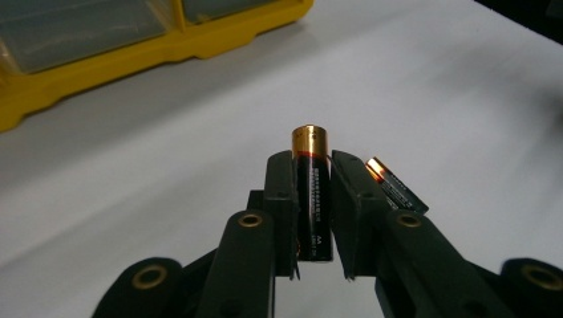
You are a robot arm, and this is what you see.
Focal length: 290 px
[INFO] pixel (343, 56) distance from viewpoint (inches): 11
[INFO] pixel (457, 168) → pixel (324, 28) length (inches): 7
[INFO] d(pixel (130, 78), pixel (51, 48)) (inches): 2
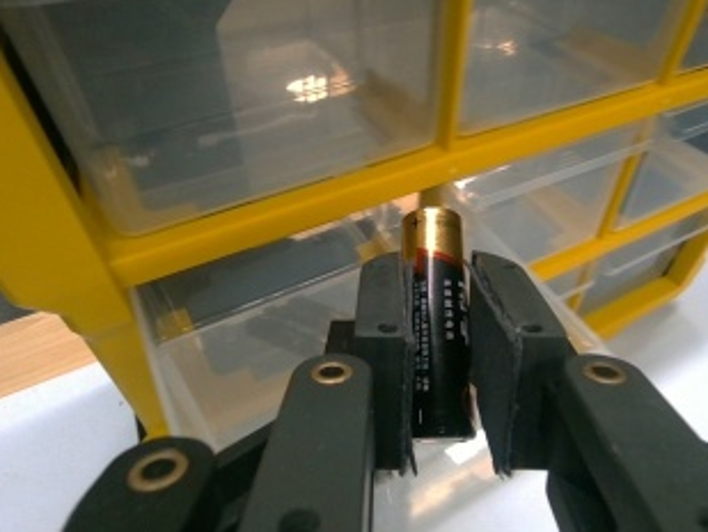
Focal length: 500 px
[INFO] pixel (415, 173) distance from viewpoint (inches): 7
[INFO] pixel (573, 186) → pixel (46, 17) length (inches): 9
[INFO] d(pixel (305, 120), pixel (159, 161)) (inches): 2
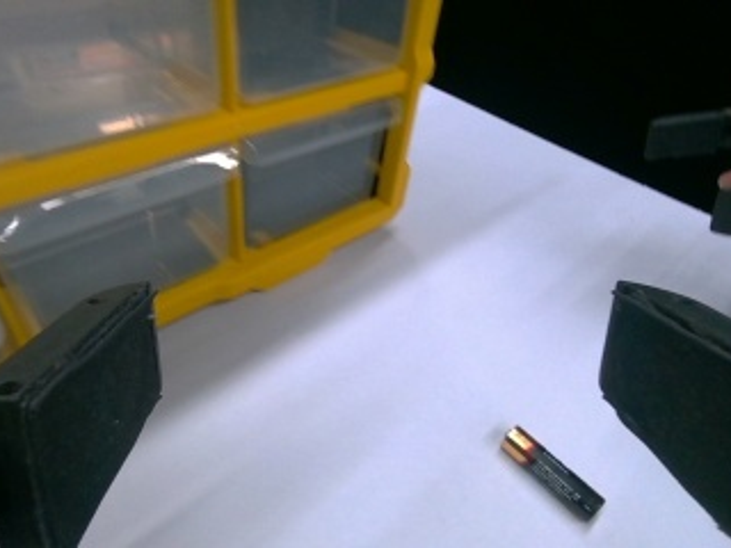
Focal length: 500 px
[INFO] pixel (76, 144) distance from viewpoint (inches): 7
[INFO] pixel (277, 62) → pixel (318, 183) length (inches): 4
[INFO] d(pixel (76, 144), pixel (129, 238)) (inches): 2
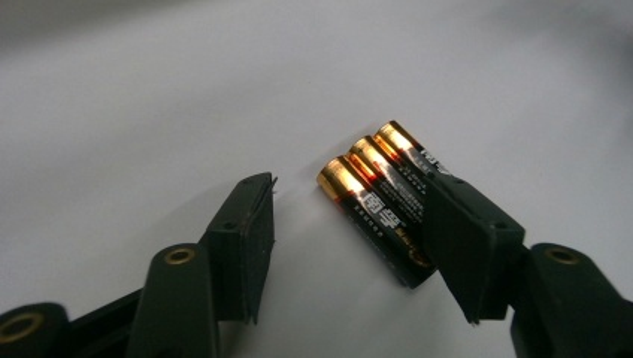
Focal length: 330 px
[INFO] pixel (247, 233) distance from viewpoint (inches): 3
[INFO] pixel (493, 173) → pixel (247, 233) length (inches): 5
[INFO] d(pixel (524, 337), pixel (3, 223)) (inches): 5
